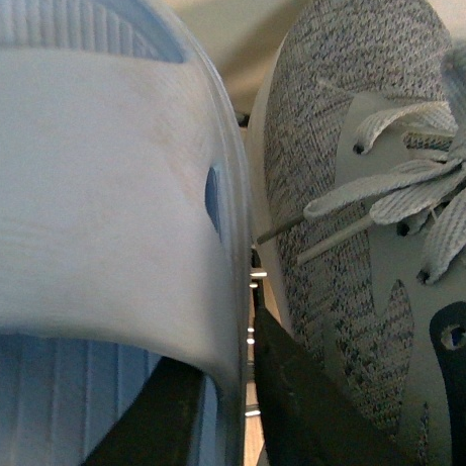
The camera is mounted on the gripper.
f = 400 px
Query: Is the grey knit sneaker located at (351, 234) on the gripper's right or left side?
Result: Right
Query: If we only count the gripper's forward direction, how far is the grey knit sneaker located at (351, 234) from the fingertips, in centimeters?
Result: Approx. 0.9 centimeters
